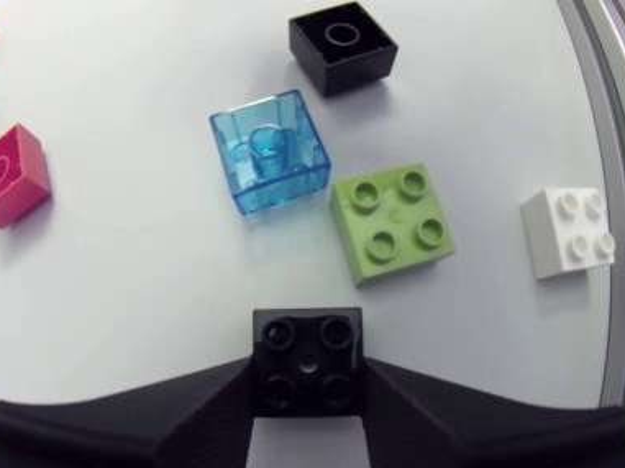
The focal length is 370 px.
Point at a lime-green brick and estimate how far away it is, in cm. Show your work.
Pixel: (392, 222)
Opposite edges: (374, 172), (404, 268)
Size in pixels = √((404 - 374)² + (268 - 172)²) = 101 px
Physical size ≈ 3.1 cm
Depth = focal length · physical size / size in pixels = 370 · 3.1 / 101 = 11.4 cm
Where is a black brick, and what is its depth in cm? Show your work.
Pixel: (309, 352)
Opposite edges: (307, 309), (307, 416)
Size in pixels = 416 - 309 = 107 px
Physical size ≈ 3.1 cm
Depth = focal length · physical size / size in pixels = 370 · 3.1 / 107 = 10.7 cm
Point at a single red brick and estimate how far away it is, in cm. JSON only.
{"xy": [13, 173], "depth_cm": 11.5}
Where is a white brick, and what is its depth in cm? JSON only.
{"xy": [570, 230], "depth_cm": 11.2}
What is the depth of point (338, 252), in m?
0.13
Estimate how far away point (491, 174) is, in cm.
13.5
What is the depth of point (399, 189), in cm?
11.1
